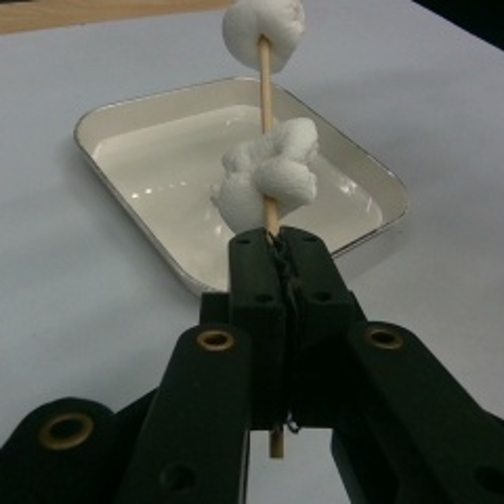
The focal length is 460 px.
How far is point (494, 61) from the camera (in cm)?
46.5
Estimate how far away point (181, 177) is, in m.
0.26
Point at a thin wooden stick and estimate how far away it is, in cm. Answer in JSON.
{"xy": [269, 202], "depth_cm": 12.5}
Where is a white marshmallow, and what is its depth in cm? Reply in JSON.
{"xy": [242, 24], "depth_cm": 17.1}
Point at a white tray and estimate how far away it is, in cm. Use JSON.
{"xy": [156, 139], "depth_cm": 27.8}
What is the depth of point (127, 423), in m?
0.06
